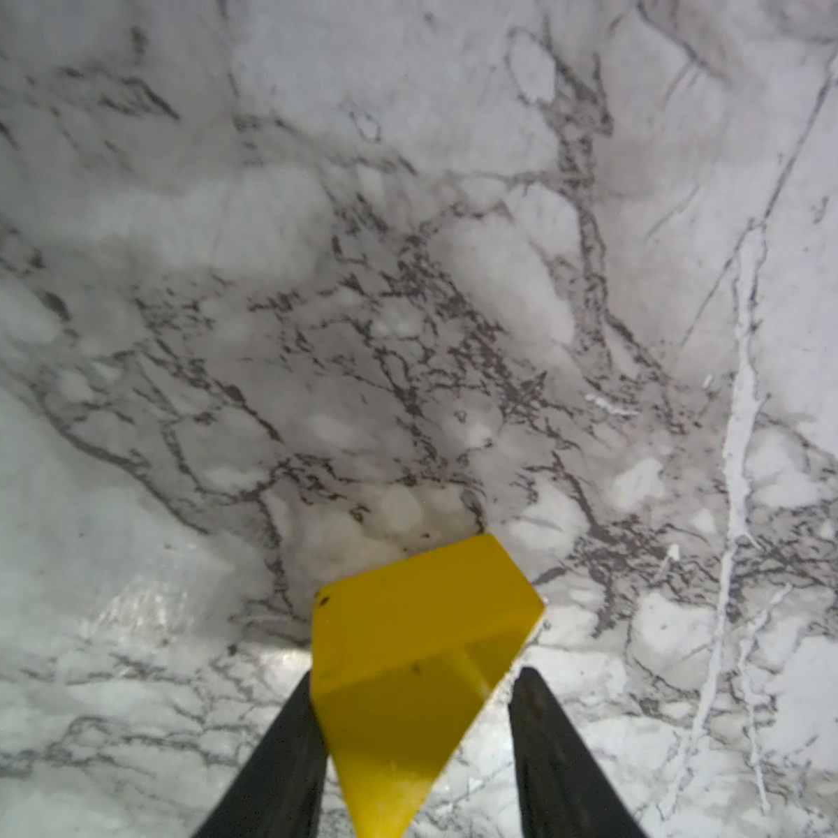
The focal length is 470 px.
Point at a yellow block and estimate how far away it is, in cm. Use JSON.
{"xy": [422, 626], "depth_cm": 8.7}
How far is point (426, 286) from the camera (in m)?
0.09
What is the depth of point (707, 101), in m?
0.10
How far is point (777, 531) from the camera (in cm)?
12.6
